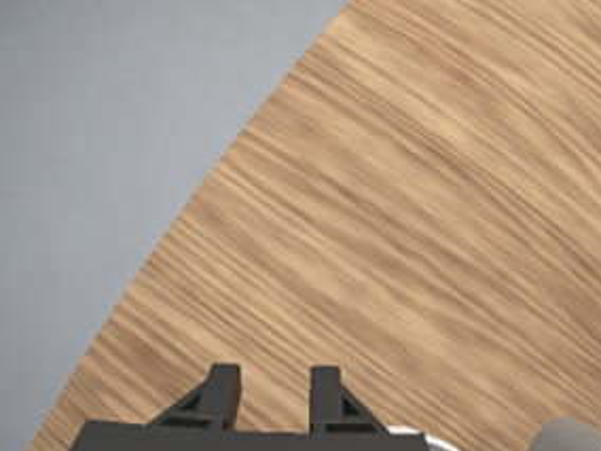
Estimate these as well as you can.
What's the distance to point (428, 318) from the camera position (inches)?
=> approx. 14.0 inches
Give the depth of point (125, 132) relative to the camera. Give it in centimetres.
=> approx. 133.0 centimetres
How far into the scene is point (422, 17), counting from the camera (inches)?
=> approx. 15.9 inches
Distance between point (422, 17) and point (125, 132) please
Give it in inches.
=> approx. 43.4 inches
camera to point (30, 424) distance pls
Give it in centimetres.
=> approx. 119.7 centimetres
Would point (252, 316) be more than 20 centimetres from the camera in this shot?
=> yes
